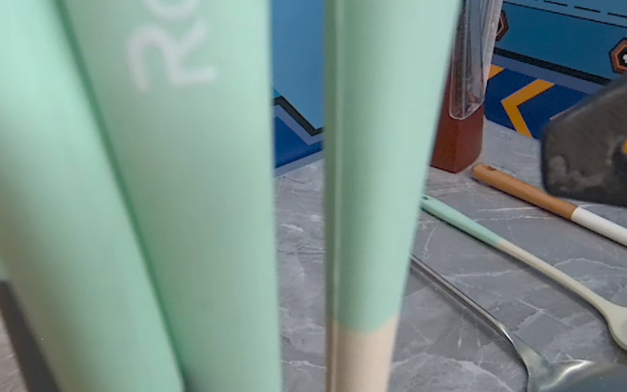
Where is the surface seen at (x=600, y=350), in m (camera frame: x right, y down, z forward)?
(0.229, 0.118, 0.468)

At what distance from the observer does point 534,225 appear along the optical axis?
0.61 metres

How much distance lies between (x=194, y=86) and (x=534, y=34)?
2.918 feet

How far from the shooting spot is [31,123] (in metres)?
0.04

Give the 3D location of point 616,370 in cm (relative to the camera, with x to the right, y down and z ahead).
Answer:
(23.2, 12.8, 44.9)

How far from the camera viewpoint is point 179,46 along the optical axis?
45 millimetres

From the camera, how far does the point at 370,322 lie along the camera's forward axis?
6.8cm

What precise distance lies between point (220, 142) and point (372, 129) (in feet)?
0.06

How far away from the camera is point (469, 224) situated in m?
0.60

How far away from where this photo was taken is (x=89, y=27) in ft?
0.14

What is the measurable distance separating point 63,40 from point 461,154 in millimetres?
689

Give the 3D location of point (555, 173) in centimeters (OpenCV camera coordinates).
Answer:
(4.8, -0.4, 11.8)

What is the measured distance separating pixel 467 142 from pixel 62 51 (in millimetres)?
690

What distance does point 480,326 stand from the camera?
1.591 feet

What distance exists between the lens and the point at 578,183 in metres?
0.12

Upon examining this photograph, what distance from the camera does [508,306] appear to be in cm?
50.7
